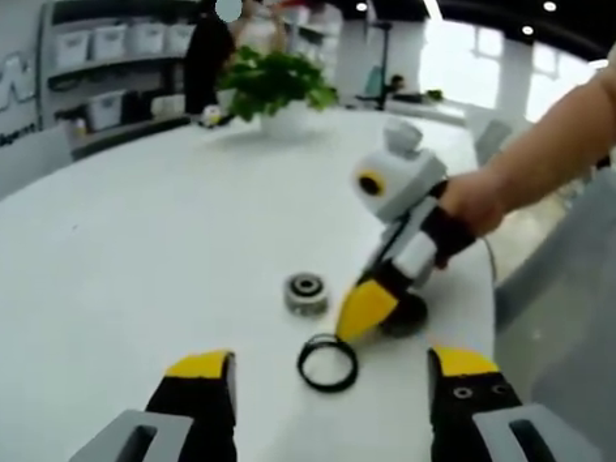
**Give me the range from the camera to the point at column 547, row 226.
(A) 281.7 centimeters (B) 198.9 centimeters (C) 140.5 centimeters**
B

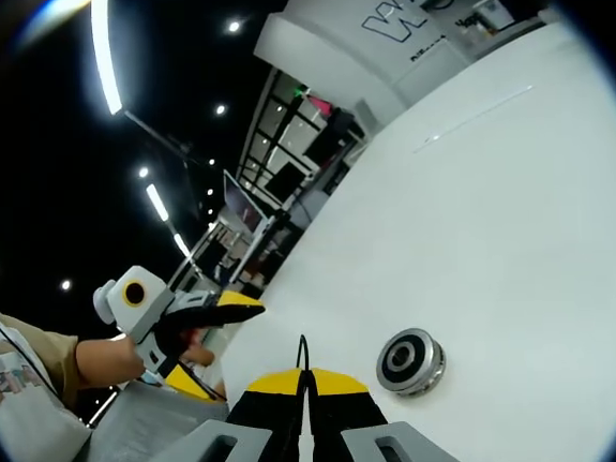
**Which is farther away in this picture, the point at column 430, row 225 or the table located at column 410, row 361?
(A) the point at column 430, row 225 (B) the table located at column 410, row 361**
A

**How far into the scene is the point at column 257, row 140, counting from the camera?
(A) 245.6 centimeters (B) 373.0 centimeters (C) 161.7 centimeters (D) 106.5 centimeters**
B

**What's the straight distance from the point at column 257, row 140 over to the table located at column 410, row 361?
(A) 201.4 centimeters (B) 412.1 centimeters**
B

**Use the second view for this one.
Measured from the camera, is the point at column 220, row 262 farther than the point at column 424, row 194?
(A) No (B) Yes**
B

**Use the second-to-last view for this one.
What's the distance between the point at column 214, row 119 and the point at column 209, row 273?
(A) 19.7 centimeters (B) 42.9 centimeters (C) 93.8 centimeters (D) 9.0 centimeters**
C

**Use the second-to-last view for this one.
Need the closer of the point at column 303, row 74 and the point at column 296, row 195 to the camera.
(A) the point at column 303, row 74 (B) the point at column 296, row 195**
B

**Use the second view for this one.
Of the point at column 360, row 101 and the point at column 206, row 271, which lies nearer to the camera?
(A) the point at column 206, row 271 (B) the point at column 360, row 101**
B

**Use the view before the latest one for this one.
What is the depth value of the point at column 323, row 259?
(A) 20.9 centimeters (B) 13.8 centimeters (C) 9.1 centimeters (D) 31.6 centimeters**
D

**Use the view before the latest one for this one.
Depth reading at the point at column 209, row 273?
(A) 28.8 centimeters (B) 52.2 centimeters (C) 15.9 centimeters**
A

